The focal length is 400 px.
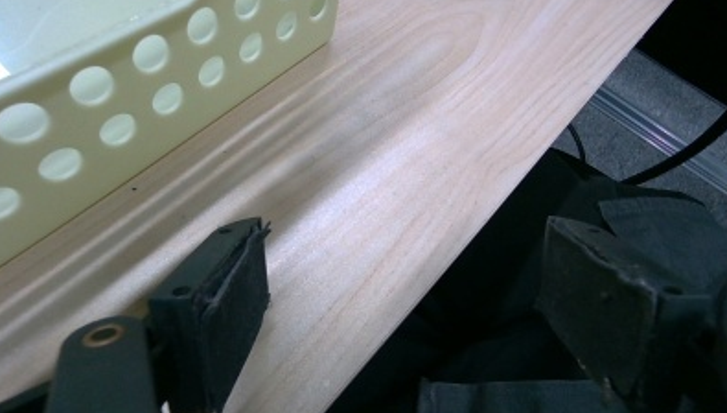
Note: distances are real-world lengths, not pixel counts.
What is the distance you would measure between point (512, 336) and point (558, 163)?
13.6cm

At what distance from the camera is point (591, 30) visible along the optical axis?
19.5 cm

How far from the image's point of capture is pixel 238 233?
0.279ft

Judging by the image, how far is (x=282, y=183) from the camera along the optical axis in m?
0.13

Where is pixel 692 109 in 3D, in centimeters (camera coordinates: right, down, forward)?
(117.3, -34.4, 139.1)

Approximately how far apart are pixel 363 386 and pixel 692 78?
68.24 inches

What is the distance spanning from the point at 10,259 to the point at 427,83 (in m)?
0.14

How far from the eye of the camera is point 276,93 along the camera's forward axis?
145 mm

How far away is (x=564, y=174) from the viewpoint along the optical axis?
0.28 metres

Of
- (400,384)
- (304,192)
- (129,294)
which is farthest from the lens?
(400,384)

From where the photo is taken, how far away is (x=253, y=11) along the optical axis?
11.3 cm

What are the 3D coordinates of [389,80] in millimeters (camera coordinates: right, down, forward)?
(10, -49, 157)

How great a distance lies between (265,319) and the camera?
10.8 centimetres

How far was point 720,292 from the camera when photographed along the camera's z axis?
0.22 m

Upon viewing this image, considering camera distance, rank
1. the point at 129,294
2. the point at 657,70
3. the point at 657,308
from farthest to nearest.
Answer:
the point at 657,70 → the point at 129,294 → the point at 657,308

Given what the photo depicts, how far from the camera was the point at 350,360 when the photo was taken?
106mm

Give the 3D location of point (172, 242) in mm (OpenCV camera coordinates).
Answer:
(-54, 10, 113)

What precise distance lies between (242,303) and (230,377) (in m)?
0.01

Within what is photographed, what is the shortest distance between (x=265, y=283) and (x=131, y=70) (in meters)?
0.06

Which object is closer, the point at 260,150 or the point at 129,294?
the point at 129,294

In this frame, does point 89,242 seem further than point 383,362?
No

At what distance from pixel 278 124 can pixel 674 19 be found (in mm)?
1720
